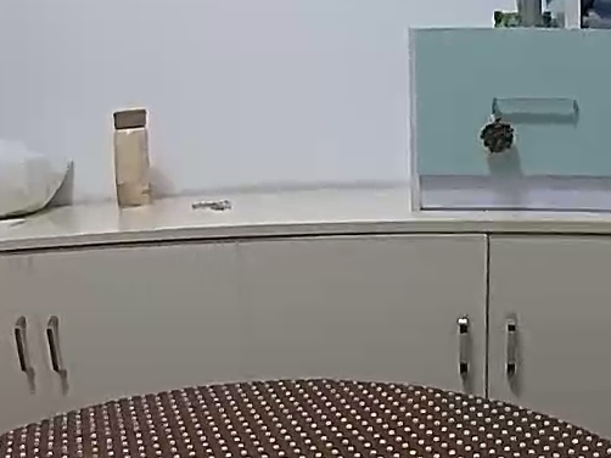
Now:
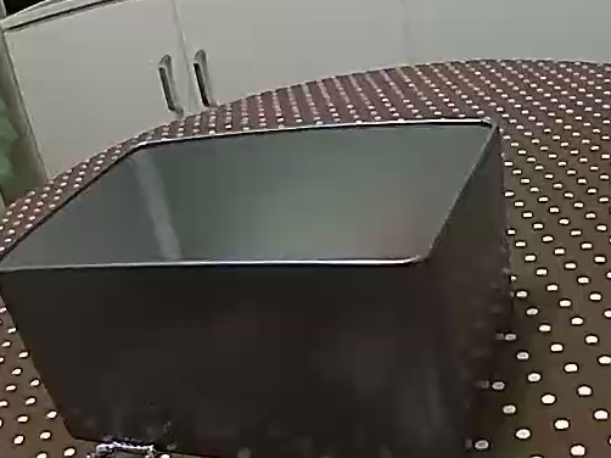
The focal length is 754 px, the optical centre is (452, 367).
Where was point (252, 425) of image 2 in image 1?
out of view
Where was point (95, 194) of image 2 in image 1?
out of view
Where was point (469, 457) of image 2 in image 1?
out of view
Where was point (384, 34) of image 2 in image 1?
[222, 319]
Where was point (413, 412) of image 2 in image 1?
out of view
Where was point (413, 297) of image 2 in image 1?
out of view
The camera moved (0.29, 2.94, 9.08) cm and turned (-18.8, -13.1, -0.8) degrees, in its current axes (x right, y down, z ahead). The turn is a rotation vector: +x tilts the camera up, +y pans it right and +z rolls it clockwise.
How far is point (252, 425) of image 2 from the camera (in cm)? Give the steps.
Same point in image 1: out of view, so can't triangulate
Depth by eye ≈ 20.5 cm
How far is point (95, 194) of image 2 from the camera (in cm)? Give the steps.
Same point in image 1: out of view, so can't triangulate
Depth by eye ≈ 22.6 cm
